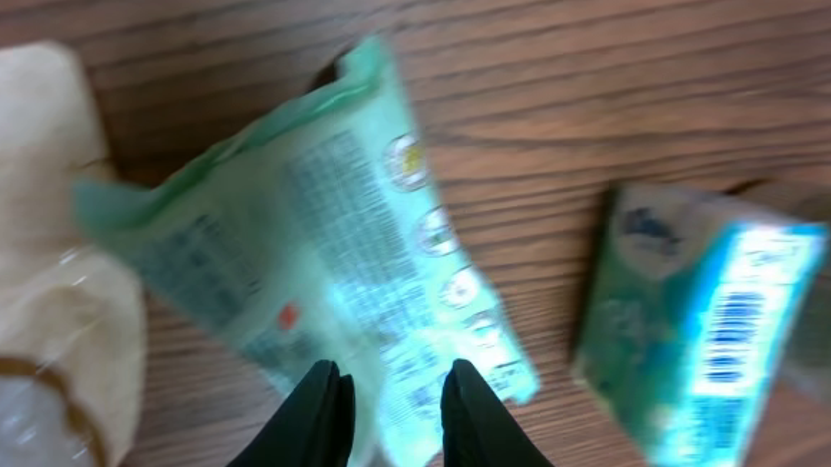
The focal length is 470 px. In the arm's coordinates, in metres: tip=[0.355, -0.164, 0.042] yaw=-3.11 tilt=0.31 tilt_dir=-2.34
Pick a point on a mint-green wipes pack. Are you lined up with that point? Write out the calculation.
Mint-green wipes pack: pixel (709, 261)
Where the gripper would land: (358, 341)
Gap right in the image ≈ 0.087 m
Gap up in the image ≈ 0.019 m
Image right, in the arm's axes = (cos(yaw), sin(yaw)) = (cos(-3.11), sin(-3.11)) = (-1.000, -0.032)
Image up, in the arm's axes = (-sin(yaw), cos(yaw)) = (0.032, -1.000)
Move = gap right × image right + gap up × image up = 0.087 × (-1.000, -0.032) + 0.019 × (0.032, -1.000) = (-0.086, -0.022) m
Target = tip + move = (0.355, -0.164) + (-0.086, -0.022) = (0.269, -0.186) m
Length of the move = √((-0.086)² + (-0.022)²) = 0.089 m
Lined up (within 0.02 m)? 0.089 ≥ 0.02, so no
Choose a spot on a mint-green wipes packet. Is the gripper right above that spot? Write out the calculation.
Mint-green wipes packet: pixel (291, 242)
Where the gripper would land: (358, 341)
Gap right in the image ≈ -0.015 m
Gap up in the image ≈ 0.026 m
Image right, in the arm's axes = (cos(yaw), sin(yaw)) = (cos(-3.11), sin(-3.11)) = (-1.000, -0.032)
Image up, in the arm's axes = (-sin(yaw), cos(yaw)) = (0.032, -1.000)
Move = gap right × image right + gap up × image up = -0.015 × (-1.000, -0.032) + 0.026 × (0.032, -1.000) = (0.016, -0.026) m
Target = tip + move = (0.355, -0.164) + (0.016, -0.026) = (0.371, -0.190) m
Length of the move = √(0.016² + (-0.026)²) = 0.031 m
Lined up (within 0.02 m)? 0.031 ≥ 0.02, so no
